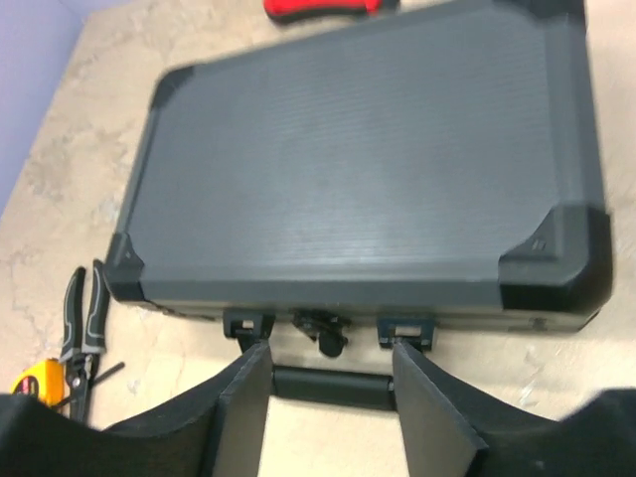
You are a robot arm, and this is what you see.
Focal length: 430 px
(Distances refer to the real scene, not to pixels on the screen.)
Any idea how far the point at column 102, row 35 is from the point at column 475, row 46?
62.2 centimetres
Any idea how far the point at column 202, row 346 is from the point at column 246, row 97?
21.6 centimetres
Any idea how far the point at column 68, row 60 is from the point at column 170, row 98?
47.2 centimetres
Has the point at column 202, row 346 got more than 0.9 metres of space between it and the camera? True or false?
false
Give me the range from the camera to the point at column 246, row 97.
32.4 centimetres
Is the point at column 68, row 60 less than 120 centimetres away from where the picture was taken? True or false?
true
